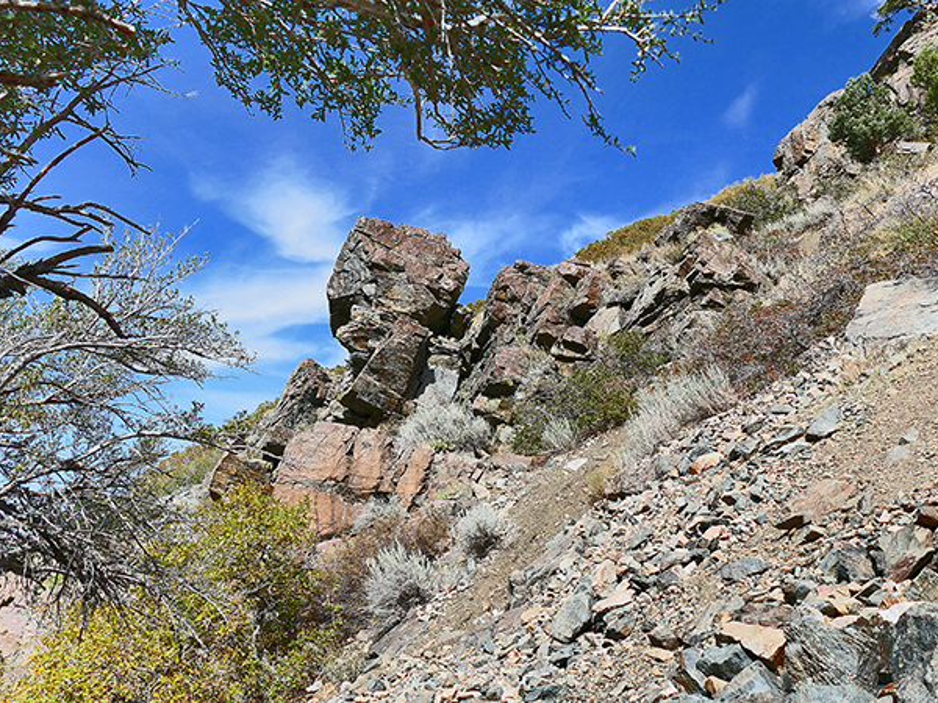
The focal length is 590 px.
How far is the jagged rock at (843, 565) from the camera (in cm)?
356.8
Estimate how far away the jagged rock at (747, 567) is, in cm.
418.4
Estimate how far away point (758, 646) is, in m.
3.217
